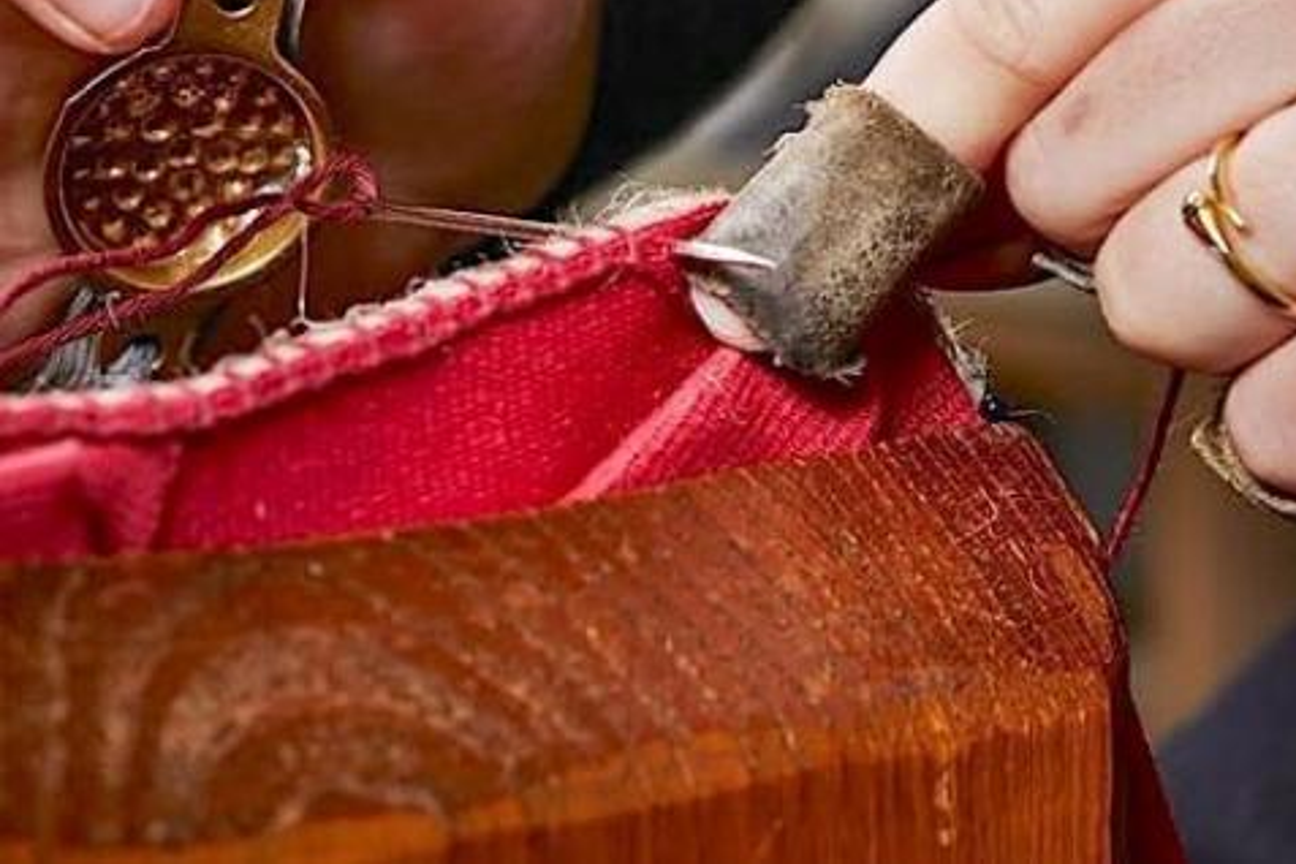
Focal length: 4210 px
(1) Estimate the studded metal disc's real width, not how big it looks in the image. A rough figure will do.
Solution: 3 cm.
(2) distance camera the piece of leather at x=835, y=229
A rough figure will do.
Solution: 45 cm.
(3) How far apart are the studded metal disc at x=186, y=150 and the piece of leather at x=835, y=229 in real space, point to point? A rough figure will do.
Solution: 10 cm.
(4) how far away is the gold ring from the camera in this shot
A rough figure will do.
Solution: 47 cm.
